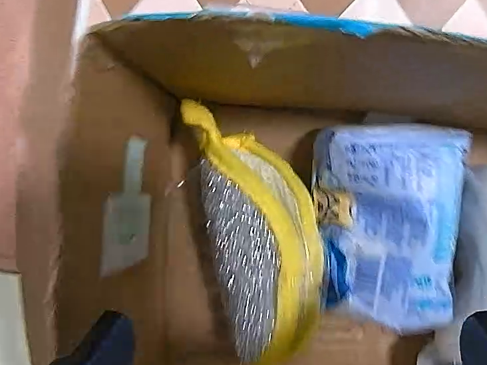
1. State which way the blue tissue pack at column 393, row 224 must move sideways for it to be horizontally centred in the photo.
[A] right
[B] left
[B] left
2. Is the width of the blue tissue pack at column 393, row 224 greater than 4.4 cm?
[A] Yes
[B] No
[A] Yes
